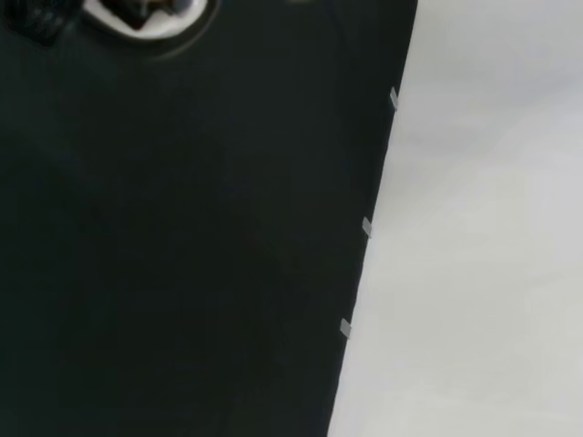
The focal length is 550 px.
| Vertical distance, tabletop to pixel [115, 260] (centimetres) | 0.0 |
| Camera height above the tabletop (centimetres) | 30.2 |
